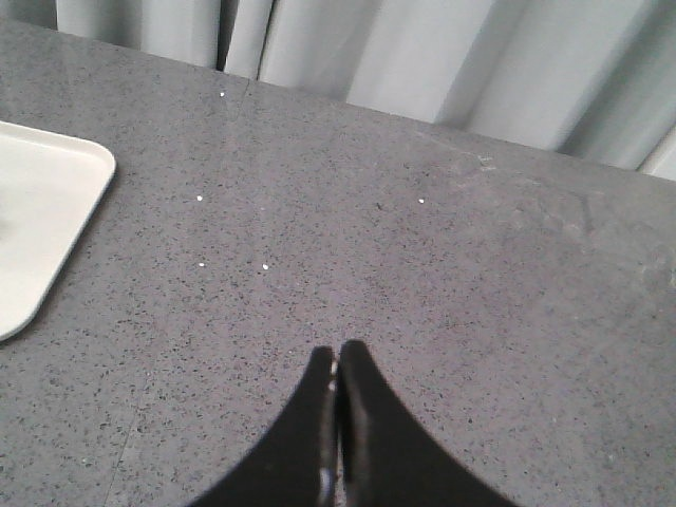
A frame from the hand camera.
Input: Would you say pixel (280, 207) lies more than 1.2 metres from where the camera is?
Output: nope
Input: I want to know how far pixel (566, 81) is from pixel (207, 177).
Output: It's about 0.458 metres.
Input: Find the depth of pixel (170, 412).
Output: It's about 0.344 metres away.
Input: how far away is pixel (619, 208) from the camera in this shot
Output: Approximately 0.651 metres.
